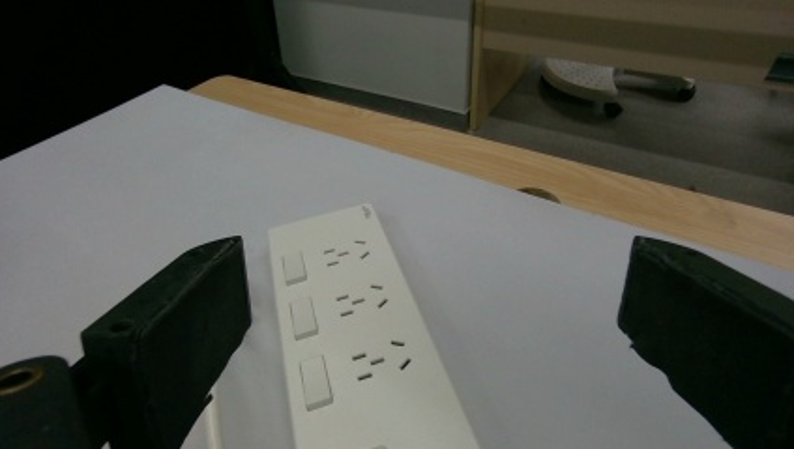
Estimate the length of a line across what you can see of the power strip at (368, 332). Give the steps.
Real size ≈ 8.4 cm
Opposite edges: (283, 344), (424, 325)
Size in the image = sqrt((424 - 283)^2 + (344 - 325)^2) = 142 px
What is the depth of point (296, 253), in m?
0.292
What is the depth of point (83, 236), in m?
0.362
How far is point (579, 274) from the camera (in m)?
0.292
